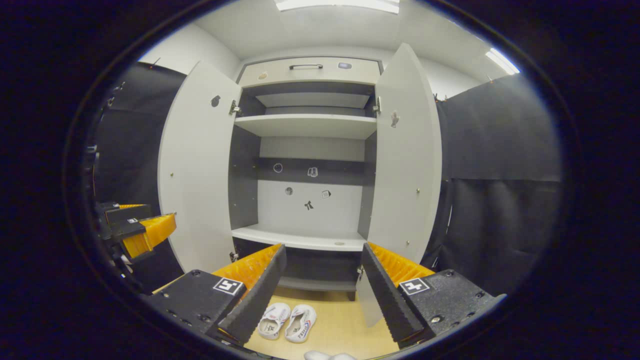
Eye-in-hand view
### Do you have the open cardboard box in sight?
no

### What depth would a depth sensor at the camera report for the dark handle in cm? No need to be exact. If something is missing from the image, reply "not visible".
40 centimeters

